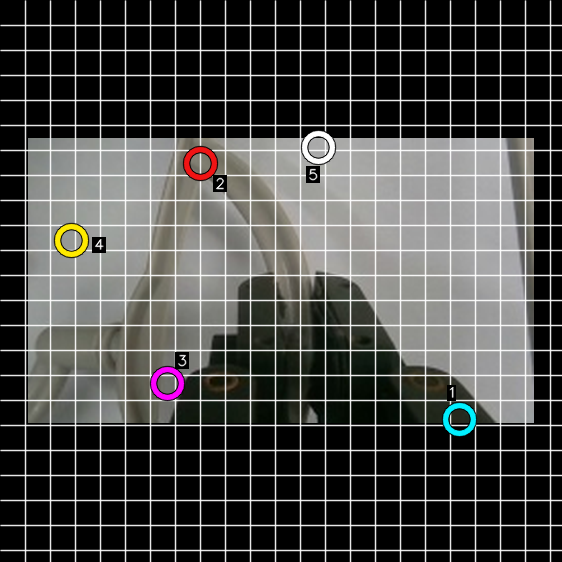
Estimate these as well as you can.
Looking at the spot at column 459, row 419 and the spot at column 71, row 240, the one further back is the spot at column 71, row 240.
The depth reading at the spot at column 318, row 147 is 16 cm.
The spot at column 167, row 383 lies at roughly 13 cm from the camera.
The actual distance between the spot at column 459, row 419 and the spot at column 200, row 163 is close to 10 cm.
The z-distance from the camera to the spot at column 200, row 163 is 13 cm.
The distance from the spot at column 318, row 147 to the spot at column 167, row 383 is 9 cm.
